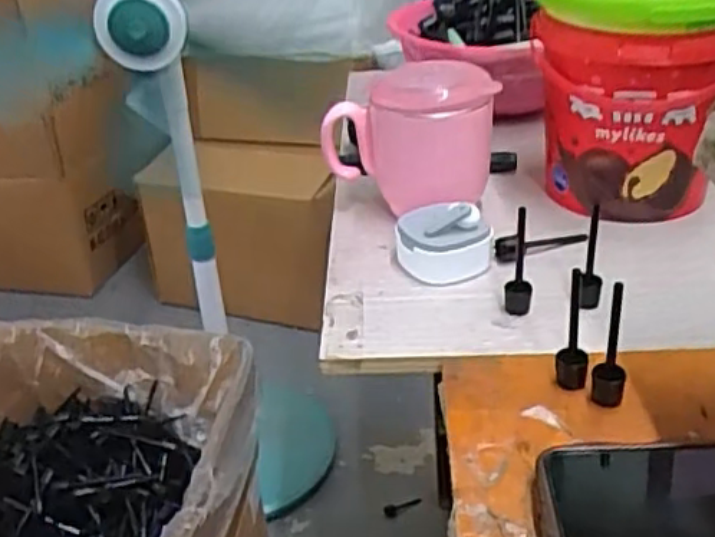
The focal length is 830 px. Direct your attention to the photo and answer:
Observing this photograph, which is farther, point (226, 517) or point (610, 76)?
point (226, 517)

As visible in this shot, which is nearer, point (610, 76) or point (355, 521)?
point (610, 76)

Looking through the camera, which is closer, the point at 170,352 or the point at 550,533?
the point at 550,533

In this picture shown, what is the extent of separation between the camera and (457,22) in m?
0.70

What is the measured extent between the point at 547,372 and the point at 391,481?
0.96m

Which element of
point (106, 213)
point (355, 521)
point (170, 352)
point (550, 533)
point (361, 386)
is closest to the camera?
point (550, 533)

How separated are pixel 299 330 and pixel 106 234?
1.848ft

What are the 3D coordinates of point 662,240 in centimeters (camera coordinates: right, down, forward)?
(19.7, -1.8, 54.1)

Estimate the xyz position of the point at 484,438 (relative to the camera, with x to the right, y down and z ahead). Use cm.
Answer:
(5.7, 7.7, 37.9)

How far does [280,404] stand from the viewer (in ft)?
5.02

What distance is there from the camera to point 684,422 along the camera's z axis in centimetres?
37.4

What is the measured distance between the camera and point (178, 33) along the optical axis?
94.5 centimetres

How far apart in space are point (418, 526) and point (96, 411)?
1.746ft

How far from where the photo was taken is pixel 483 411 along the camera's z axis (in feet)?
1.29

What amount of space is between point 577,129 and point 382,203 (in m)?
0.14

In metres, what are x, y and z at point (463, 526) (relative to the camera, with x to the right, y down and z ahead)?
(0.042, 0.103, 0.338)

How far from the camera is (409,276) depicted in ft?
1.64

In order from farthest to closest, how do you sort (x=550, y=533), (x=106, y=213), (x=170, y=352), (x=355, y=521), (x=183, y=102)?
(x=106, y=213), (x=355, y=521), (x=183, y=102), (x=170, y=352), (x=550, y=533)

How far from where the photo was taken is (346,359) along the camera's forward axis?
444 mm

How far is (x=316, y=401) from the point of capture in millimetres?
1527

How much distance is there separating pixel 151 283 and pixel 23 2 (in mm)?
655

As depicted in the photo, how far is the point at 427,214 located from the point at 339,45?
4.246ft

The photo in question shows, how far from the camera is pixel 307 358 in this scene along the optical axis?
5.170ft
